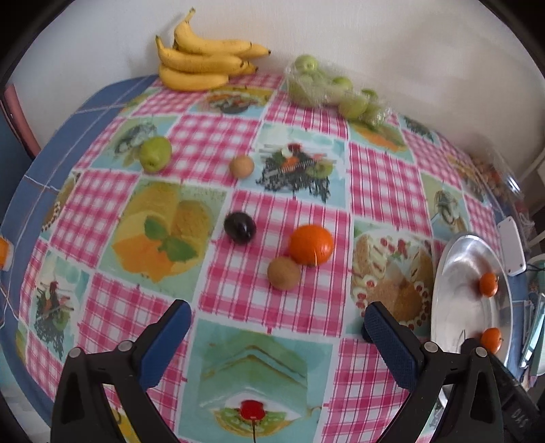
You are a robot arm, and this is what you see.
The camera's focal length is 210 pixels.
<question>Looking at the picture, what's the actual width of the brown kiwi-like fruit seen at [283, 273]? Give it in millimeters. Digits only.</question>
<answer>26</answer>
<question>Set the gripper width for the dark plum seen at [239, 228]: how wide is it? Give it in millimeters. Digits only.</question>
<answer>28</answer>
<question>From the camera, how far is the green pear seen at [155, 153]? Give it in millimeters. Digits only.</question>
<answer>180</answer>
<question>I want to know how far the dark plum seen at [239, 228] is from the camera. Give it in millimeters. Digits only.</question>
<answer>164</answer>
<question>How far are the smaller tan fruit seen at [241, 166] and the orange seen at [311, 244] from each other? Give it in millimeters. Digits only.</question>
<answer>104</answer>
<question>Give your best guess for how wide the smaller tan fruit seen at [241, 166] is. Give it in millimeters. Digits only.</question>
<answer>25</answer>
<question>Which is closest to the camera between the orange seen at [311, 244] and the checked tablecloth seen at [300, 130]?</question>
<answer>orange</answer>
